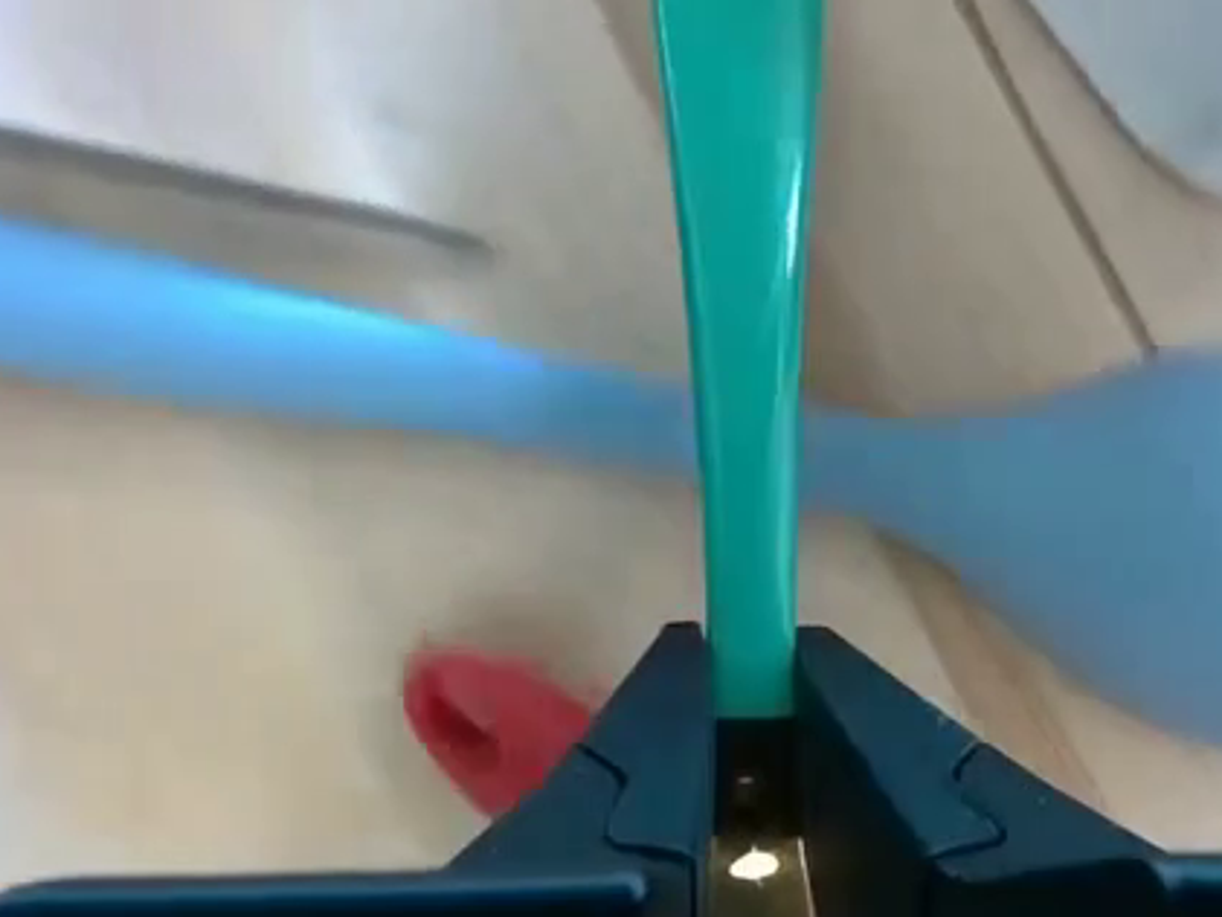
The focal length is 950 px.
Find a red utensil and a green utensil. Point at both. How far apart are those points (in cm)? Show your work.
Red utensil: pixel (486, 718), depth ≈ 13.2 cm
Green utensil: pixel (738, 320), depth ≈ 8.7 cm
Offset in the image plane ≈ 5.6 cm
Depth offset = 13.2 - 8.7 = 4.5 cm
Straight-line distance = √(offset in the image plane² + depth offset²) = √(5.6² + 4.5²) = 7.2 cm
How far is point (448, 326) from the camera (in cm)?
13.9
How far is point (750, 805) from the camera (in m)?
0.09
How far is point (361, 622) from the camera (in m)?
0.14
